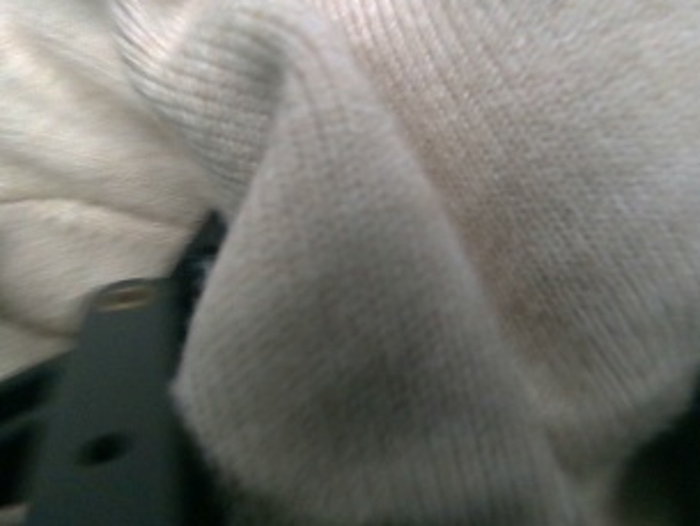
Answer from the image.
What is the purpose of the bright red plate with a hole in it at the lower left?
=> The plate at the lower left is dark grey rather than bright red, and it appears to be part of the gripper.
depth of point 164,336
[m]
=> About 0.076m.
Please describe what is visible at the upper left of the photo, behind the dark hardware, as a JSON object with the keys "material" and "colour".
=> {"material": "fabric", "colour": "cream"}
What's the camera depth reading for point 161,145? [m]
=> Maybe 0.122m.
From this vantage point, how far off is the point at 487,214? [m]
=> It's about 0.065m away.
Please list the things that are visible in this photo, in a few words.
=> Ribbed knit fabric, cream fabric, dark gripper parts
